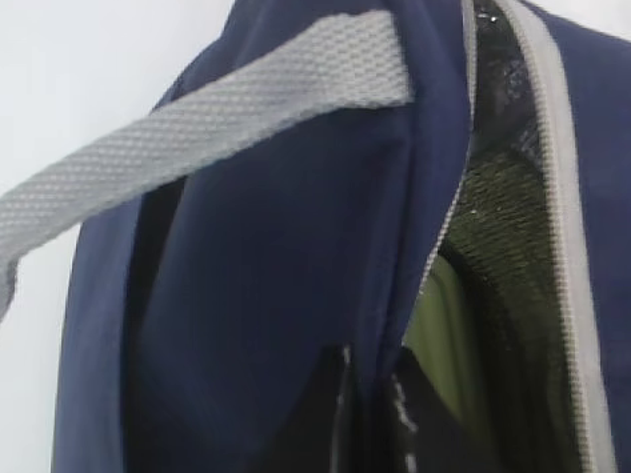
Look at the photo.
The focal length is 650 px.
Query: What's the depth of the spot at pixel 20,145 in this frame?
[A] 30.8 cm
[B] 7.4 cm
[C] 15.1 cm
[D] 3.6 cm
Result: [A]
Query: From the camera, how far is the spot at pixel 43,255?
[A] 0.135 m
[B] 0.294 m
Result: [B]
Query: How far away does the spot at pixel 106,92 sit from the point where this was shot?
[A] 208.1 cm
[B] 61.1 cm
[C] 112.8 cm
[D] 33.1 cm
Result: [D]
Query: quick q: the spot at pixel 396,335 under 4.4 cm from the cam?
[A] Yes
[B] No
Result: [B]
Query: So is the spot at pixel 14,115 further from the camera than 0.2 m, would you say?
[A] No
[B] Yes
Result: [B]
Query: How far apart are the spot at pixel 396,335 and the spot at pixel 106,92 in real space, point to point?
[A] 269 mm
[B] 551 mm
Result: [A]
